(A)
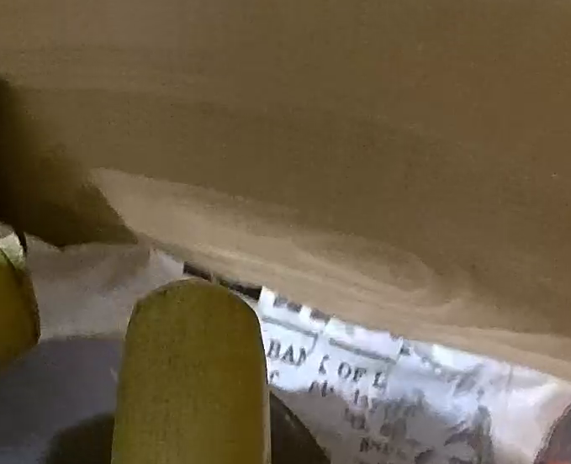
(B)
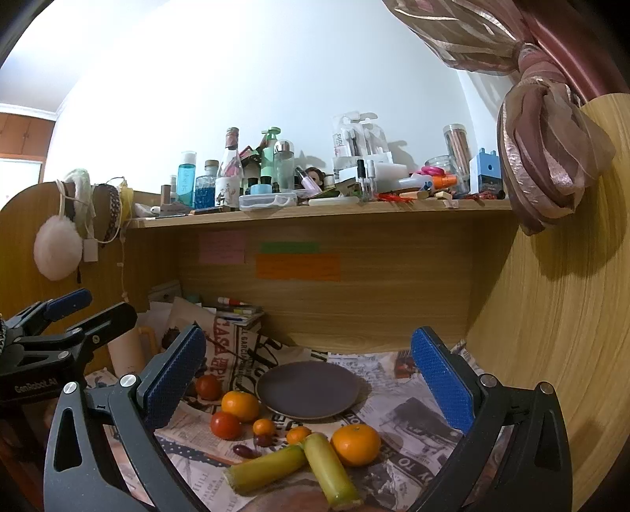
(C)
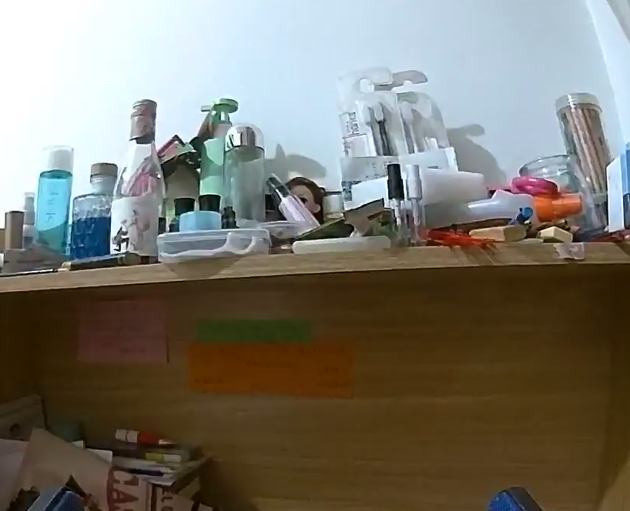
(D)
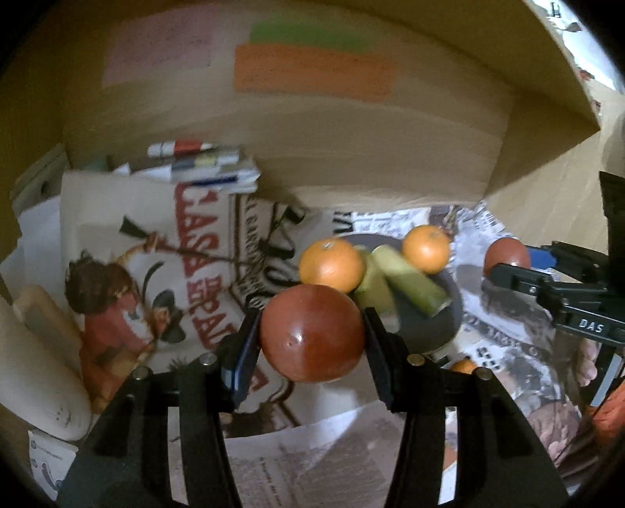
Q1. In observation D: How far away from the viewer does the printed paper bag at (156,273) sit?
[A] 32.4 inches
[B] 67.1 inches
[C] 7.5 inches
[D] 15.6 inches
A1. [C]

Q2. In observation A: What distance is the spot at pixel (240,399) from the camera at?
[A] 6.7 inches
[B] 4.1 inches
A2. [B]

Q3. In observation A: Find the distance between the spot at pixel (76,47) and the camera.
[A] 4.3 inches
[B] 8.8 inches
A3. [B]

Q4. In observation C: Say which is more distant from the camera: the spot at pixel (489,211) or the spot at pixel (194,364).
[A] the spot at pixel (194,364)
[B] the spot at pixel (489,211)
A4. [A]

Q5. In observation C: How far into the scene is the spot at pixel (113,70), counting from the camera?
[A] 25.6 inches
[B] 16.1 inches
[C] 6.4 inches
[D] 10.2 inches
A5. [A]

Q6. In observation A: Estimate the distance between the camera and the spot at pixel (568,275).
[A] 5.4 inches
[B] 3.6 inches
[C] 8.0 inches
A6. [C]

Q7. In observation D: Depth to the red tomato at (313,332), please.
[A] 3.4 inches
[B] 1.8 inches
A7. [A]

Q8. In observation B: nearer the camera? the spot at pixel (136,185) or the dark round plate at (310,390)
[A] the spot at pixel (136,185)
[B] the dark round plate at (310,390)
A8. [B]

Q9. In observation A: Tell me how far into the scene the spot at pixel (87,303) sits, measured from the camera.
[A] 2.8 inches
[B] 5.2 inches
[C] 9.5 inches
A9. [C]

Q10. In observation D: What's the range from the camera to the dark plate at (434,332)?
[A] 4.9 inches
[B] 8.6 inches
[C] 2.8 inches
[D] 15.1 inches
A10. [B]

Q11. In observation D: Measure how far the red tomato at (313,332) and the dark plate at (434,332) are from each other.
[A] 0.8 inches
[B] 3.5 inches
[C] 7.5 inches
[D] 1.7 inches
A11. [C]

